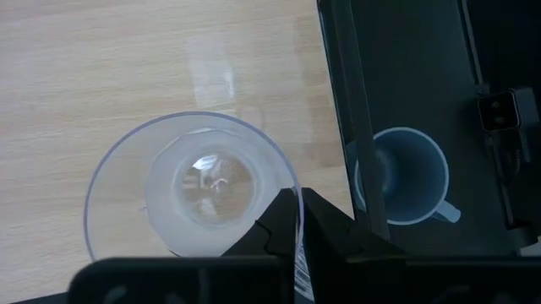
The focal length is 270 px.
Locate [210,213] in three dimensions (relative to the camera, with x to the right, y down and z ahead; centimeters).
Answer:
(-3.9, 3.6, 17.0)

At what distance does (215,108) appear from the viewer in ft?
0.56

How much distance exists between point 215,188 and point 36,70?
130mm

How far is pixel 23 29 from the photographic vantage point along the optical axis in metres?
0.17

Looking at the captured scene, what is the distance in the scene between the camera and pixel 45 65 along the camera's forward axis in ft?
0.54

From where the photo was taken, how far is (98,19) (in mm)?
168

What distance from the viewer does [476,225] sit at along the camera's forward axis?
0.33 metres

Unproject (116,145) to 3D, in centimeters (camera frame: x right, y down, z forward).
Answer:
(-9.5, -0.5, 16.5)

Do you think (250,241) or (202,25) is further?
(202,25)

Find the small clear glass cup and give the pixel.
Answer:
(194, 186)

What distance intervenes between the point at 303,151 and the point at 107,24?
146 mm

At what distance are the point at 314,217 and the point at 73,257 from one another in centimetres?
16.5

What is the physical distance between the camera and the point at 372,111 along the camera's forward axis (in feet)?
1.08

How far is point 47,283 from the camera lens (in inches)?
6.48

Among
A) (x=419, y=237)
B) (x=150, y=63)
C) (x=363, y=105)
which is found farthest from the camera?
(x=419, y=237)

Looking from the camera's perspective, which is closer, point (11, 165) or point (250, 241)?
point (250, 241)

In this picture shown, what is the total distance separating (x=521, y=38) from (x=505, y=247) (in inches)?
10.45

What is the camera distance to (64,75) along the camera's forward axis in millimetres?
166
